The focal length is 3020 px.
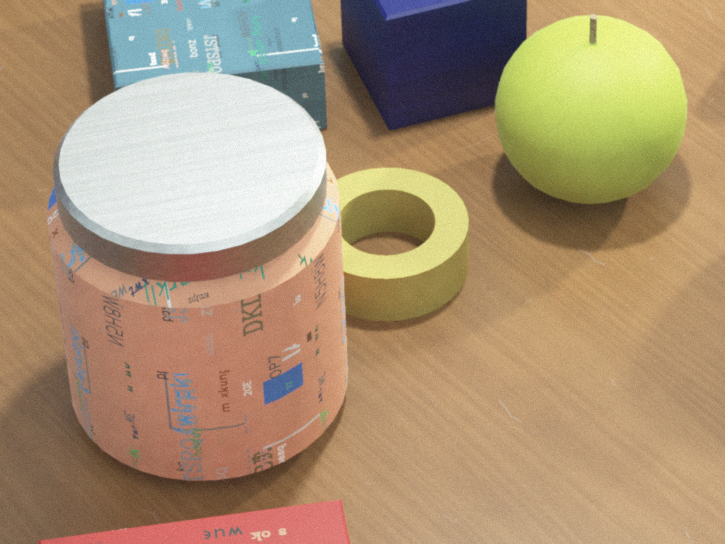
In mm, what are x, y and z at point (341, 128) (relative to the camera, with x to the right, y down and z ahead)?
(-7, -50, 1047)

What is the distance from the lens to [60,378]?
0.963 meters

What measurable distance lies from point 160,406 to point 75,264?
52mm

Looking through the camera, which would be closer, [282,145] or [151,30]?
[282,145]

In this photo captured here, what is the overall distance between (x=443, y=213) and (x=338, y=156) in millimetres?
65

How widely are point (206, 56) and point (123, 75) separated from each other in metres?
0.029

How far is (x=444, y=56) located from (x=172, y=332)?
196mm

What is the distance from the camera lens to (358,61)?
106.2 centimetres

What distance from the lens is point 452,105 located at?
3.432ft

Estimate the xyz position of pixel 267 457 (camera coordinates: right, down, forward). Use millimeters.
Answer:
(-29, 56, 920)

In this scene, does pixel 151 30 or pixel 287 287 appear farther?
pixel 151 30

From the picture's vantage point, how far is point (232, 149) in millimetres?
890

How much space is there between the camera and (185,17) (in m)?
1.046

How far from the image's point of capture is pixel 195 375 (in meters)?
0.889

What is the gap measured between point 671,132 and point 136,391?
207 millimetres

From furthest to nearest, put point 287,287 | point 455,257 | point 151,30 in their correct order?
point 151,30
point 455,257
point 287,287

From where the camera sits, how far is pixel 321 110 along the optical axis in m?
1.040

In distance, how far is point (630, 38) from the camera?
988 mm

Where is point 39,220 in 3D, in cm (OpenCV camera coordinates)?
(-10.9, -1.7, 101.7)

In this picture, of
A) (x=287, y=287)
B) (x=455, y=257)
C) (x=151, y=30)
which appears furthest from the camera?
(x=151, y=30)

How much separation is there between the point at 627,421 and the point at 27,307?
0.201 metres

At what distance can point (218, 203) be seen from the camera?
872mm
